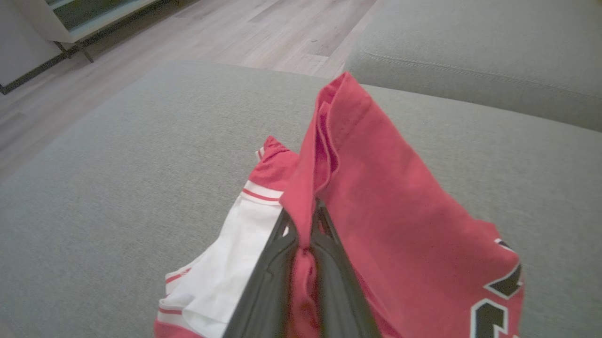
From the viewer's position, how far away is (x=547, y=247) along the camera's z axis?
17.0 centimetres

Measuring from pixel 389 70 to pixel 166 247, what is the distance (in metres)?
0.476

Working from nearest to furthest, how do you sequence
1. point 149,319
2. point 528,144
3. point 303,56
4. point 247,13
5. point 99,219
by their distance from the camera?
point 149,319 < point 528,144 < point 99,219 < point 303,56 < point 247,13

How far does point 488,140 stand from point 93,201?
0.472 metres

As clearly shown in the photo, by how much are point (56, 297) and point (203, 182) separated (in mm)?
194

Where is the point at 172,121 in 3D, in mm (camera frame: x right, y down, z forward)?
(-198, -102, 354)

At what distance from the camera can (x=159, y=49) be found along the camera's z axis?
157.7 cm

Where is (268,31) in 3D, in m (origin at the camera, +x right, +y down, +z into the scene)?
(-0.211, -1.001, 1.461)

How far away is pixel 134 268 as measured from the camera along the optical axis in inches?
8.90

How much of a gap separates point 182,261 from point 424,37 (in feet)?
1.827

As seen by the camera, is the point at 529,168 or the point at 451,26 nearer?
the point at 529,168

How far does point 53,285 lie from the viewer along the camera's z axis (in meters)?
0.239

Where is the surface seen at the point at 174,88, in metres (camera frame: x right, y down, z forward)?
(-0.237, -0.186, 0.428)

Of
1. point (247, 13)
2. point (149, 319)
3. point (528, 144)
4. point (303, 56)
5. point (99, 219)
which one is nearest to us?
point (149, 319)

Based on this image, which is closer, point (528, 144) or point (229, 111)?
point (528, 144)

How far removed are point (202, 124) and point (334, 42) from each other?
1190 mm

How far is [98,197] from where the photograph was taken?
28.9 centimetres

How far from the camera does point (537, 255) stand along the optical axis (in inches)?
6.61

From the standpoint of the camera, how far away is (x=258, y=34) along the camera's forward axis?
146.6 cm

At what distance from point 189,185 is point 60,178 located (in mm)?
242

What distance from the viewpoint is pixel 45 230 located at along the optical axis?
0.921 feet

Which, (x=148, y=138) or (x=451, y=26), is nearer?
(x=148, y=138)

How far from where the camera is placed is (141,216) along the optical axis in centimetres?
25.7
